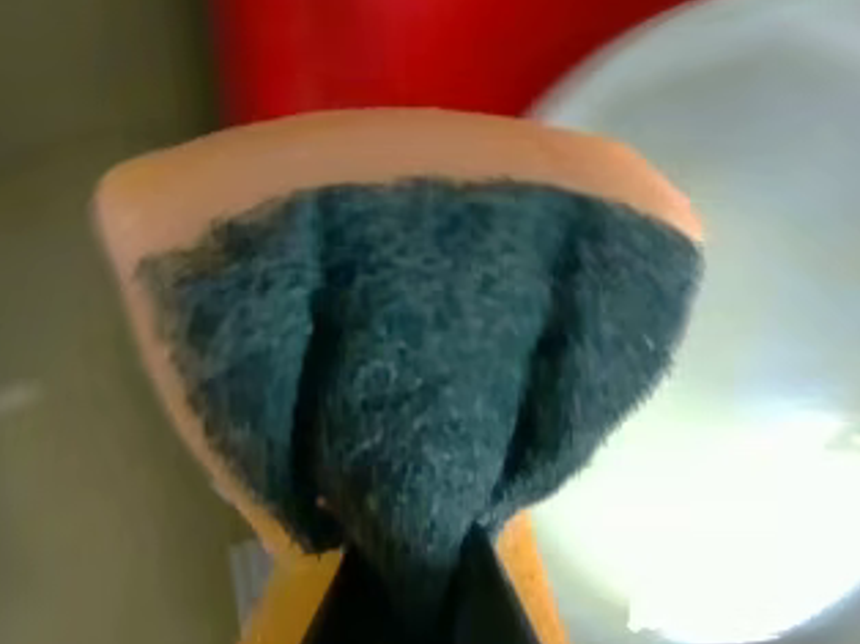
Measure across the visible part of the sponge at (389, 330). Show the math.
True size ≈ 4.4 cm
Opposite edges: (239, 216), (572, 471)
Size in the image = √((572 - 239)² + (471 - 216)²) = 419 px
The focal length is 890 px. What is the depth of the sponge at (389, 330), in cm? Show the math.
Distance = focal length · true size / size in the image = 890 · 4.4 / 419 = 9.3 cm
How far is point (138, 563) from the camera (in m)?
0.20
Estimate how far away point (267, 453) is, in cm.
8.7
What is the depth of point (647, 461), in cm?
23.4
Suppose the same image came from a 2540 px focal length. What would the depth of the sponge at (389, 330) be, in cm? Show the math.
Distance = focal length · true size / size in the image = 2540 · 4.4 / 419 = 26.7 cm
